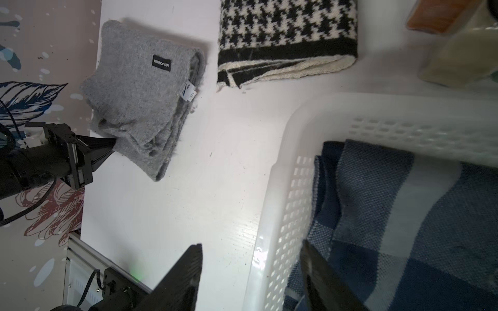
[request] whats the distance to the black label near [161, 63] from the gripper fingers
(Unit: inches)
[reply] About 13.0 inches.
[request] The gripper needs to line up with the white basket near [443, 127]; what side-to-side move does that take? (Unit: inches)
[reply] 5.0 inches right.
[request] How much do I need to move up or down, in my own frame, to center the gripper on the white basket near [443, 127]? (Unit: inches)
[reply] 2.0 inches up.
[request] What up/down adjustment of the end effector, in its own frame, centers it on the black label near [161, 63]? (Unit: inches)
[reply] 3.3 inches up.
